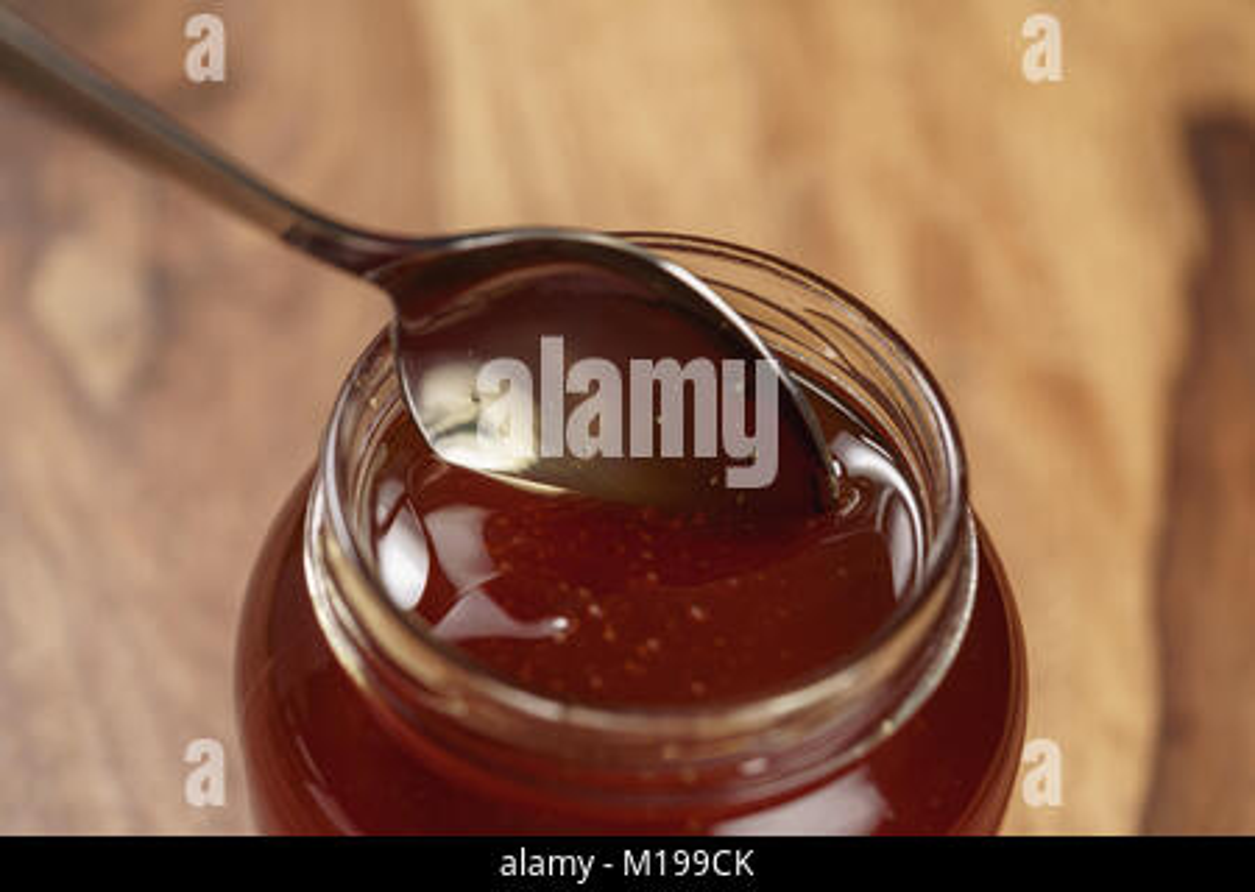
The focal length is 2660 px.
**Test: the jar rim width greater than 3 centimeters? Return JSON.**
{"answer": true}

**The jar neck: how wide? Report lengths in centimeters. Return JSON.**
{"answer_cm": 5.8}

**Quick one: is the glass jar under 20 centimeters wide? Return JSON.**
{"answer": true}

